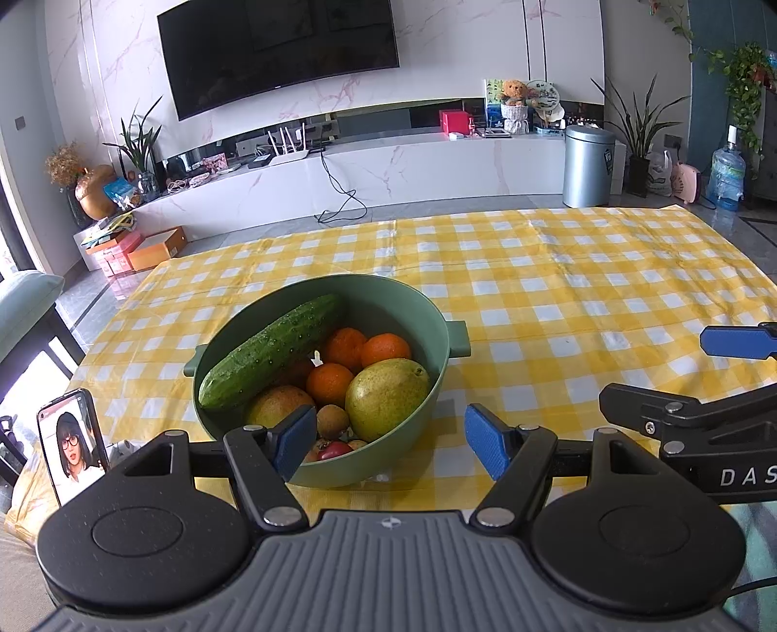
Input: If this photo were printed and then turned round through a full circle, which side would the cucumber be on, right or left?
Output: left
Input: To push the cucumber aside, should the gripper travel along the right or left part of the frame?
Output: left
